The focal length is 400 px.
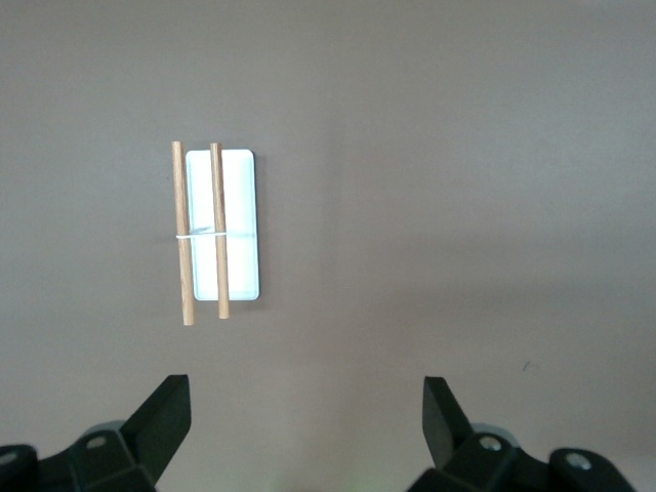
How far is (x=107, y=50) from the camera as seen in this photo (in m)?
0.612

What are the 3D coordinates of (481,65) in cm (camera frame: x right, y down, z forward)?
(23.2, -28.6, 60.9)

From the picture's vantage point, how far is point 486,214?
63.5 cm

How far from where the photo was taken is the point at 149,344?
2.187 ft

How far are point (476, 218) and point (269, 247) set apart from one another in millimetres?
336

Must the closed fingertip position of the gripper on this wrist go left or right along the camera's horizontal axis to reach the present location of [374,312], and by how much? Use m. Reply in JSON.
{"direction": "right", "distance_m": 0.082}

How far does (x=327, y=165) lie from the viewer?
2.063 ft

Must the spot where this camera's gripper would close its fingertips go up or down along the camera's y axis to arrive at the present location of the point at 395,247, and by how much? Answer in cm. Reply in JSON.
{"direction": "up", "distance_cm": 6.7}

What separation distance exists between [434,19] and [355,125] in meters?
0.198

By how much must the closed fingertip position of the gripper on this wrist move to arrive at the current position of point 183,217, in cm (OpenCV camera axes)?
(-18.5, -10.5, 36.1)

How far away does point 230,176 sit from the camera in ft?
2.036

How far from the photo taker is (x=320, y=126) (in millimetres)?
622

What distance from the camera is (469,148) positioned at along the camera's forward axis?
0.624 meters

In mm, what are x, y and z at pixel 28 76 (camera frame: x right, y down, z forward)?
(-474, -272, 617)

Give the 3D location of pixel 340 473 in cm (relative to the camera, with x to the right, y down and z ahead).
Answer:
(1.7, 38.9, 69.0)

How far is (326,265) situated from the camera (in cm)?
64.8

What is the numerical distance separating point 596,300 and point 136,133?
79.3 cm

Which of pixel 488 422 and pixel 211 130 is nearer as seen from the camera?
pixel 211 130

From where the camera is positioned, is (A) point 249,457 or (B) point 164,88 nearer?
(B) point 164,88

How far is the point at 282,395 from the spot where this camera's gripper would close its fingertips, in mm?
547

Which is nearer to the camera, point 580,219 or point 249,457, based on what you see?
point 580,219

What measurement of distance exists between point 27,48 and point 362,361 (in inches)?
28.53

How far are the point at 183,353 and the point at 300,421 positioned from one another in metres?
0.231

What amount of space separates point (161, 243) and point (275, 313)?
0.714 feet

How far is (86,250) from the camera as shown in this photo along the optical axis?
649 millimetres
